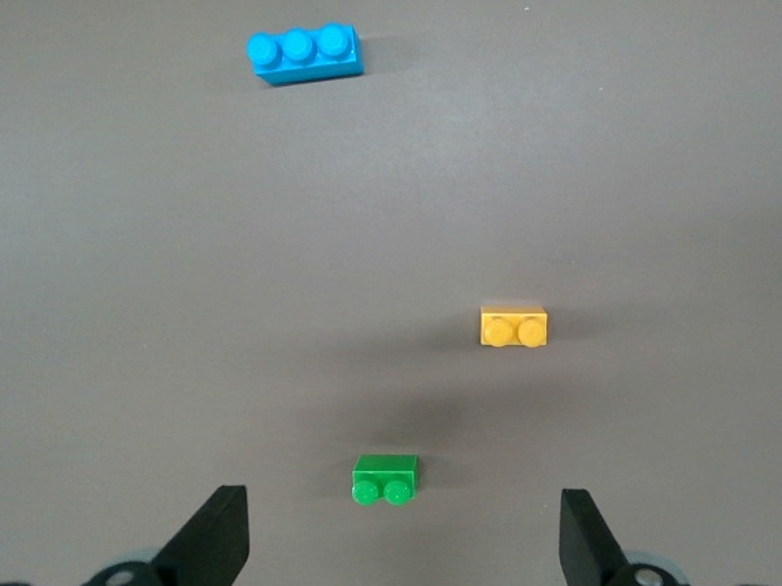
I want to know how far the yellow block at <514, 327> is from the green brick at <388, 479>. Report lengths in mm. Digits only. 199
